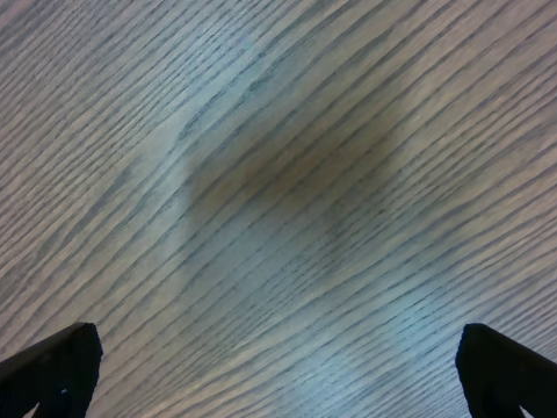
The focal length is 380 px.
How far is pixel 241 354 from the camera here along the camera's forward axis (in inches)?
8.95

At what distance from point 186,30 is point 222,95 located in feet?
0.12

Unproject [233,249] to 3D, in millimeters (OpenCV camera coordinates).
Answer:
(-25, 22, 211)

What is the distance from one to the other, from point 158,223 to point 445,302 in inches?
6.69

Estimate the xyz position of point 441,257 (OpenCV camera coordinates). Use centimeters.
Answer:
(9.2, 2.7, 21.3)

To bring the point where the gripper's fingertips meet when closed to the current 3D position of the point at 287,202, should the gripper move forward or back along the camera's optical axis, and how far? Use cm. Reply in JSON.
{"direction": "forward", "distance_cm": 11.0}

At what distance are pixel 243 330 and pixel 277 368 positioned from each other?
33 mm

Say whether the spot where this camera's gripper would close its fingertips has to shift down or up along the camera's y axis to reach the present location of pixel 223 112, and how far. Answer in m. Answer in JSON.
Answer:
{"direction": "up", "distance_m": 0.084}

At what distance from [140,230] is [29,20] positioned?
118 mm

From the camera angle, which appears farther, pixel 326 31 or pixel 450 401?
pixel 450 401

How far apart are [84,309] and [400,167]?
198mm

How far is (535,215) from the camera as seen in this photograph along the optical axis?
0.680 feet

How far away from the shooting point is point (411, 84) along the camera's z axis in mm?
190

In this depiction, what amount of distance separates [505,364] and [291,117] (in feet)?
0.48

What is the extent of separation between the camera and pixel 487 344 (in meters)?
0.08

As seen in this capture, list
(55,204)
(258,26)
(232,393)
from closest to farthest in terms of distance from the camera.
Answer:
1. (258,26)
2. (55,204)
3. (232,393)

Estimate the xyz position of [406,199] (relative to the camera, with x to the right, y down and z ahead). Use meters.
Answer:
(0.069, -0.005, 0.204)

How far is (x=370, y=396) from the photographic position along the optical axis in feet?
0.77

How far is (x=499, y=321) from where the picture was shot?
0.731 feet

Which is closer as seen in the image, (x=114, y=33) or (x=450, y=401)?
(x=114, y=33)

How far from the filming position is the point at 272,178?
0.20 metres

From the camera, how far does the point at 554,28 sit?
0.604ft

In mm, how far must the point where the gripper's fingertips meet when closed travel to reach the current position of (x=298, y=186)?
118

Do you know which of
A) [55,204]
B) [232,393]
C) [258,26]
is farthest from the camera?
[232,393]

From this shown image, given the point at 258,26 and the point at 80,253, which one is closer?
the point at 258,26

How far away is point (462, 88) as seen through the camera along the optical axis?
191 millimetres

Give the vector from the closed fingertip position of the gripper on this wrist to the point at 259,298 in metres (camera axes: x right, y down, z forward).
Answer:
(-0.010, 0.018, 0.123)
